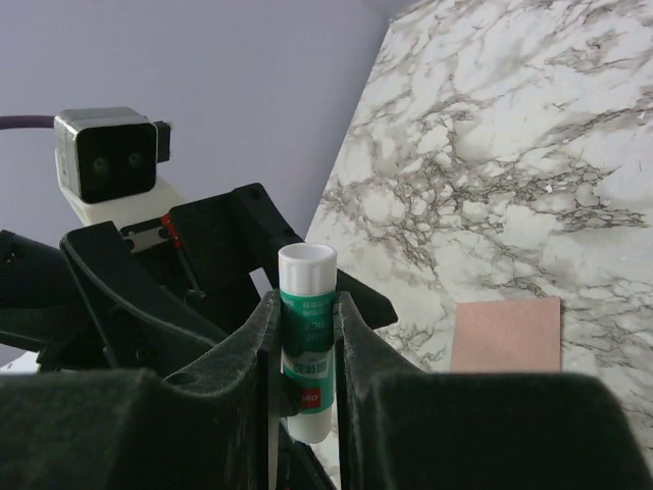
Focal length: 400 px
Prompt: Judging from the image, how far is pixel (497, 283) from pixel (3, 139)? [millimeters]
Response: ~703 millimeters

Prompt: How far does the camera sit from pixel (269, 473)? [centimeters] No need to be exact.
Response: ~8 centimeters

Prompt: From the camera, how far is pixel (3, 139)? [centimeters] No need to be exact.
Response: ~59 centimeters

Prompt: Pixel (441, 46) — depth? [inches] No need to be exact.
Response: ~23 inches

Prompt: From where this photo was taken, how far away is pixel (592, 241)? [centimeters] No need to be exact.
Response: ~32 centimeters

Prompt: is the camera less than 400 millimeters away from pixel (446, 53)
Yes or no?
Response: no

